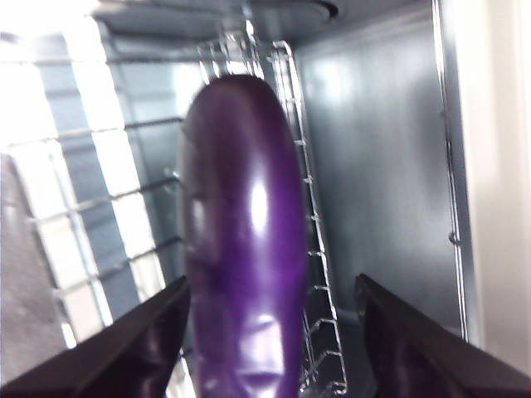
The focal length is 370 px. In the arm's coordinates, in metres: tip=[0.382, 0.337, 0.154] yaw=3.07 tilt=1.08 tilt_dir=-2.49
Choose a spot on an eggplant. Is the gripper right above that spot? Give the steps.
Eggplant: at (244, 240)
Where the gripper would land: (275, 287)
Gap right in the image: about -0.018 m
Gap up in the image: about 0.014 m
Image right, in the arm's axes = (cos(yaw), sin(yaw)) = (cos(3.07), sin(3.07)) = (-0.997, 0.072)
Image up, in the arm's axes = (-sin(yaw), cos(yaw)) = (-0.072, -0.997)
Move = gap right * image right + gap up * image up = -0.018 * (-0.997, 0.072) + 0.014 * (-0.072, -0.997) = (0.017, -0.015) m
Goal = tip + move = (0.382, 0.337) + (0.017, -0.015) = (0.399, 0.322) m
Length of the move = sqrt(0.017^2 + (-0.015)^2) = 0.023 m
Lined up (within 0.02 m)? 0.023 >= 0.02, so no
